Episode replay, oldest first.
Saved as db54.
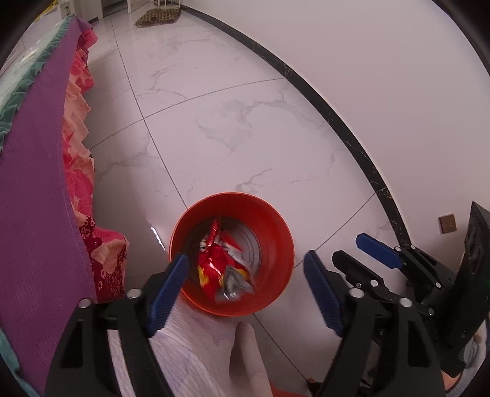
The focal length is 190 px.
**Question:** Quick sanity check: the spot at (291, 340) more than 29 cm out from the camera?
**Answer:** yes

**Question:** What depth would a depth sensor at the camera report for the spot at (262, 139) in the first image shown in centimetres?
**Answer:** approximately 70.4 cm

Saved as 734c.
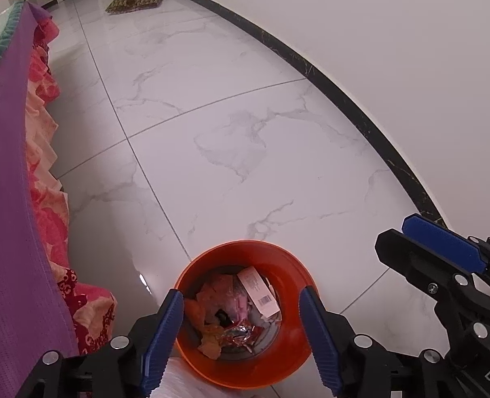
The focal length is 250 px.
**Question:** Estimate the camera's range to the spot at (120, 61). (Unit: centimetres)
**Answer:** approximately 93.8 cm

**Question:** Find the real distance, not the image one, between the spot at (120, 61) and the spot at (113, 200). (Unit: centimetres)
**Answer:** approximately 75.4 cm

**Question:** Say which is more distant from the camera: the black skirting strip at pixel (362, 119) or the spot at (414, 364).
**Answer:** the black skirting strip at pixel (362, 119)

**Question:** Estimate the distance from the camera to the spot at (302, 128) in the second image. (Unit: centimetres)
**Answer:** approximately 85.4 cm

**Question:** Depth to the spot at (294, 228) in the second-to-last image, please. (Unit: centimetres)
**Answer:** approximately 63.7 cm

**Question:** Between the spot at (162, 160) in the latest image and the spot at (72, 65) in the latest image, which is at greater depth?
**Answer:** the spot at (72, 65) in the latest image

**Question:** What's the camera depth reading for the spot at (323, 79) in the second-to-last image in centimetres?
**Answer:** approximately 69.9 cm

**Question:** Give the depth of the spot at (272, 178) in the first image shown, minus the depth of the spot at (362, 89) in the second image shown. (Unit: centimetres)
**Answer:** -14.7 cm

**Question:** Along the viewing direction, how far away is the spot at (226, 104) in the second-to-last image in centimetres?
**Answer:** approximately 72.2 cm

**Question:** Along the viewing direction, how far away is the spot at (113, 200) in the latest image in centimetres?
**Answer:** approximately 64.0 cm

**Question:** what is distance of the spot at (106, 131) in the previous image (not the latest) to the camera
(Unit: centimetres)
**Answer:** approximately 58.1 cm

